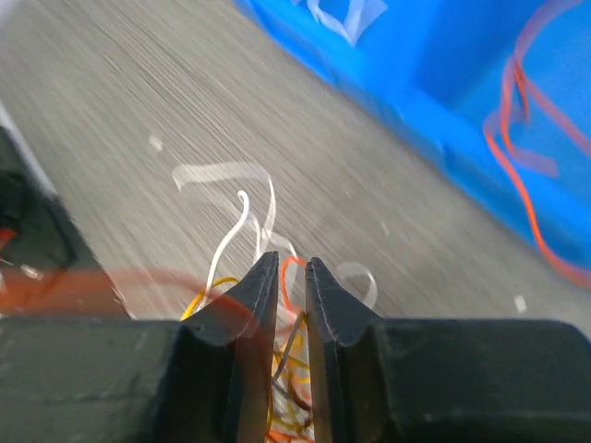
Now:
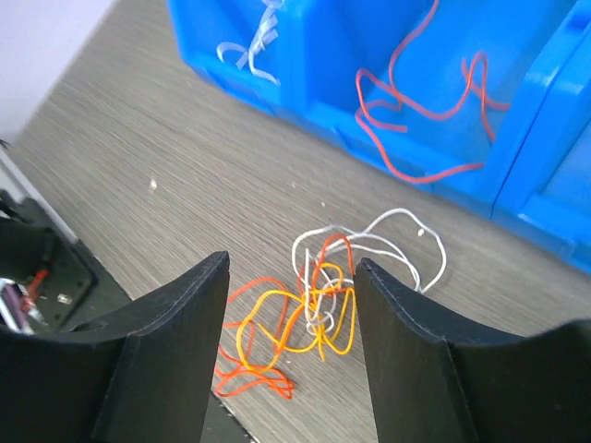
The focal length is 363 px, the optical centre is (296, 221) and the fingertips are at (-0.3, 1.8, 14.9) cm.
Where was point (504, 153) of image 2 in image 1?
out of view
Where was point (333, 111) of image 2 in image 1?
[442, 114]
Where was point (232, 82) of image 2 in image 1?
[284, 26]
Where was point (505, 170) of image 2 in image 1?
out of view
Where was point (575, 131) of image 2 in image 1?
out of view
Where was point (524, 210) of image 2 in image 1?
out of view
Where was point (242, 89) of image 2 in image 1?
[298, 42]
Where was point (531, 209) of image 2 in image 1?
out of view
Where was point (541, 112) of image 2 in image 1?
out of view
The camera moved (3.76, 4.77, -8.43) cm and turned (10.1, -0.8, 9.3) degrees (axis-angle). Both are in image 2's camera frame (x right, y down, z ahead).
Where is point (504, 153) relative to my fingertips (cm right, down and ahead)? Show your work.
Same point in image 1: out of view, so can't triangulate
Depth by eye ≈ 17.4 cm
Right of the camera = (x − centre x) × depth / focal length = (504 − 296) × 17.4 / 363 = 10.0 cm
Down from the camera = (y − centre y) × depth / focal length = (153 − 221) × 17.4 / 363 = -3.3 cm
From the fingertips = (right, down, depth) − fingertips = (10.0, -3.3, 17.4) − (-0.3, 1.8, 14.9) = (10.3, -5.1, 2.5) cm
Is that point where the fingertips would close? no
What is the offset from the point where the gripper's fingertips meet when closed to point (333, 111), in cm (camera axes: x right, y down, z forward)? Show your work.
Same point in image 1: (442, 114)
Lens distortion: small
Corrected for the turn = (442, 114) rotated by (-10.1, 0.8, -9.3) degrees = (428, 159)
Shift in x = 428 − 333 = 95 px
Pixels from centre = 428 − 296 = 132 px
Depth = (focal length × move right − pixels from centre × move ahead) / shift = (363 × 3.76 − 132 × (-8.43)) / 95 = (1364.88 − (-1112.76)) / 95 = 2477.64 / 95 = 26.1 cm
Right of the camera = (x − centre x) × depth / focal length = (333 − 296) × 26.1 / 363 = 2.7 cm
Down from the camera = (y − centre y) × depth / focal length = (111 − 221) × 26.1 / 363 = -7.9 cm
From the fingertips = (right, down, depth) − fingertips = (2.7, -7.9, 26.1) − (-0.3, 1.8, 14.9) = (3.0, -9.7, 11.2) cm
Is that point where the fingertips would close? no
